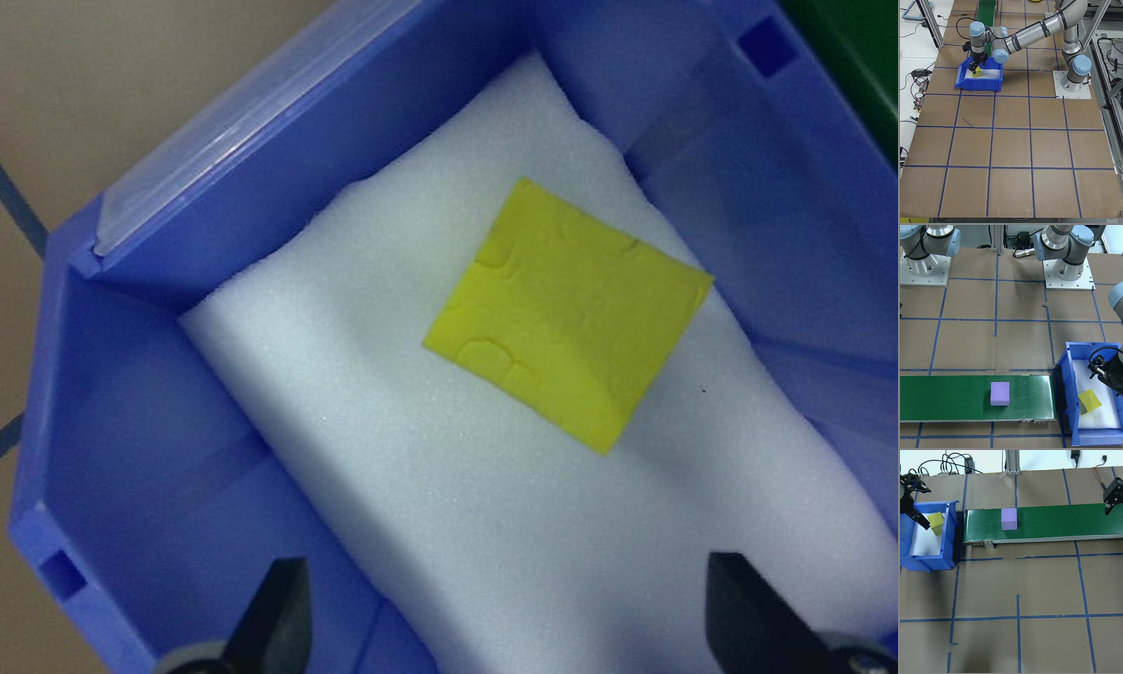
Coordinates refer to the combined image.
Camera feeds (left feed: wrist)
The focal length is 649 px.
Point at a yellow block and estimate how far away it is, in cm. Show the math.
Pixel: (568, 331)
Edges: (475, 255), (661, 368)
Size in pixels = √((661 - 475)² + (368 - 255)²) = 218 px
True size ≈ 6.1 cm
Depth = focal length × true size / size in pixels = 649 × 6.1 / 218 = 18.2 cm
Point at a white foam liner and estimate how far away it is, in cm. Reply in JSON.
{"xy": [461, 535], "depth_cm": 25.0}
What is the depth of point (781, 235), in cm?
16.7
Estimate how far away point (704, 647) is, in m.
0.24
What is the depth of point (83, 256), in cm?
21.8
